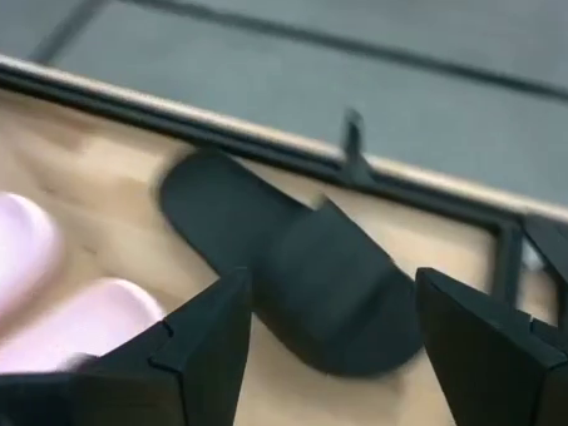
Am I right that the spot at (414,84) is closer to the camera than the spot at (64,407), or not? Return a boolean.
False
what depth is the spot at (129,316) at
[millimeters] Digits only.
256
Tell me the distance from the viewpoint to the spot at (11,234). [millimeters] Digits only.
291
Calculate the distance from the spot at (541,371) to the spot at (11,234). [millimeters] Digits only.
325
Find the depth of the spot at (3,290). [millimeters] Digits only.
274
